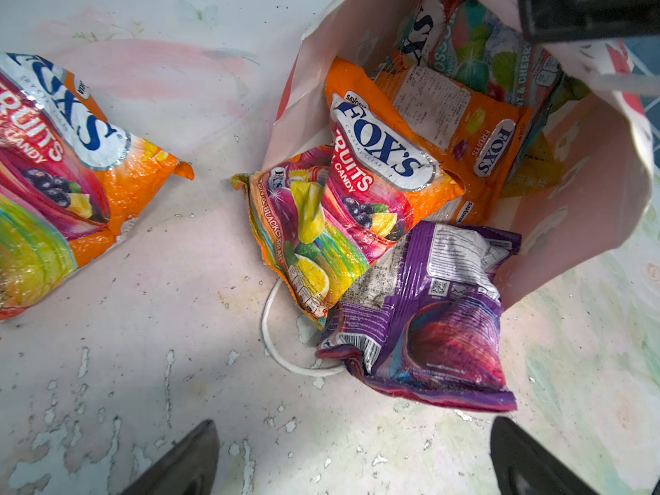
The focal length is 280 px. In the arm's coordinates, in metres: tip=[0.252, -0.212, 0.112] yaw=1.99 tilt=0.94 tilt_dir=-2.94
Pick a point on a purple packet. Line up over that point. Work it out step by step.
Purple packet: pixel (426, 317)
Where the gripper would land: (305, 422)
Error right in the image ≈ 0.062 m
Error up in the image ≈ 0.054 m
Image right, in the arm's axes = (cos(yaw), sin(yaw)) = (cos(1.99), sin(1.99)) = (-0.407, 0.913)
Image up, in the arm's axes = (-sin(yaw), cos(yaw)) = (-0.913, -0.407)
Move = error right * image right + error up * image up = 0.062 * (-0.407, 0.913) + 0.054 * (-0.913, -0.407) = (-0.075, 0.035) m
New position = tip + move = (0.252, -0.212) + (-0.075, 0.035) = (0.177, -0.177) m
Length of the move = sqrt((-0.075)^2 + 0.035^2) = 0.083 m
Lined up to begin with (within 0.02 m)? 0.083 >= 0.02, so no
